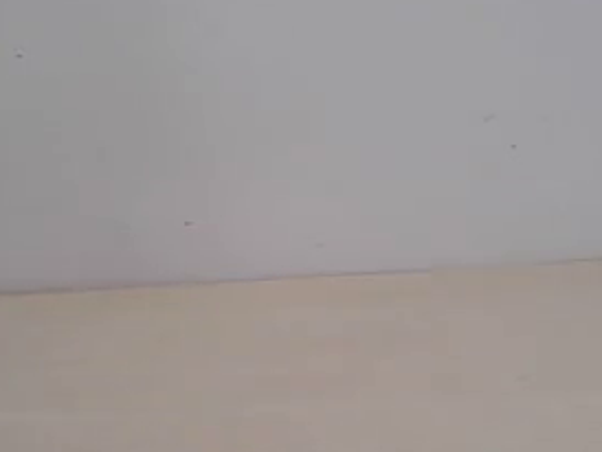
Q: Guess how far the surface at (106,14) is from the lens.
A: 617 mm
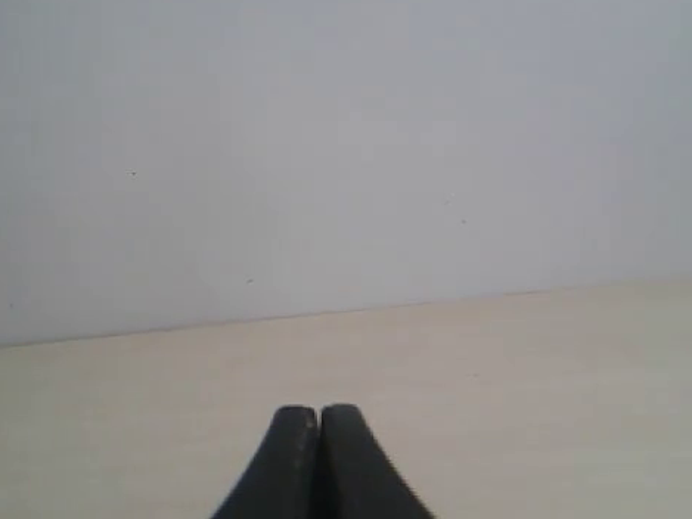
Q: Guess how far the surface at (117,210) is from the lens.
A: 644 mm
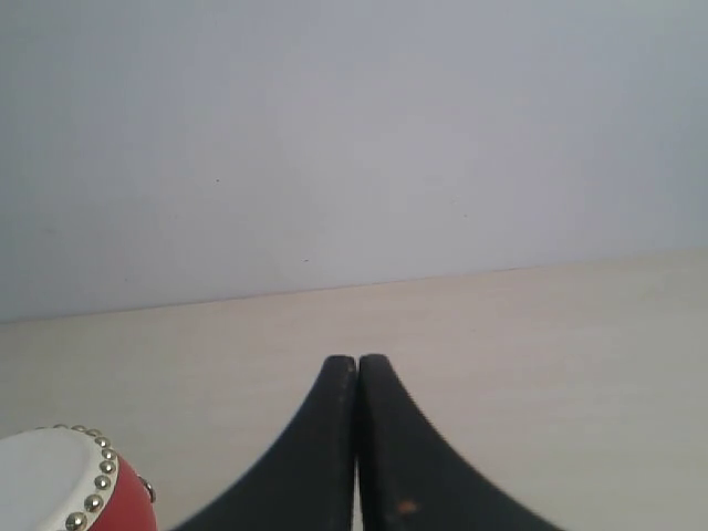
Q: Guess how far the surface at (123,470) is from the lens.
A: 305 mm
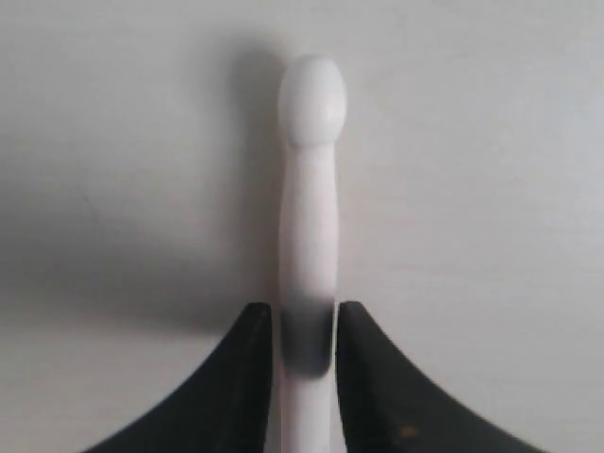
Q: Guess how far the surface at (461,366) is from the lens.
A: 142 mm
